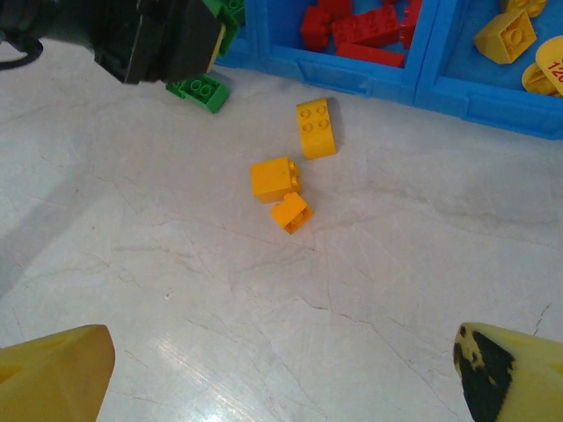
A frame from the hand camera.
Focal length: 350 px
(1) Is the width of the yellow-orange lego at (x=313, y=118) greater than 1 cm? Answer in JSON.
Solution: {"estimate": true}
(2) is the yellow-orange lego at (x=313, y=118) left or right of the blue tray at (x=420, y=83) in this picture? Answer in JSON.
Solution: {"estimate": "left"}
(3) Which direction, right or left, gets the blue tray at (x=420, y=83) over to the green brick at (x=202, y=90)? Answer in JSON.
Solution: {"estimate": "left"}
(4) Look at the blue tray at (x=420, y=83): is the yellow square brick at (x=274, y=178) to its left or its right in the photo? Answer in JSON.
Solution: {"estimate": "left"}
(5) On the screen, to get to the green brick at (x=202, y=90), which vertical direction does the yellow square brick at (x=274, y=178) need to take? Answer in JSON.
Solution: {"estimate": "up"}
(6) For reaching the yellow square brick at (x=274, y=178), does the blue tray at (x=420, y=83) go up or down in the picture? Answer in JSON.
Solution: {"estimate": "down"}
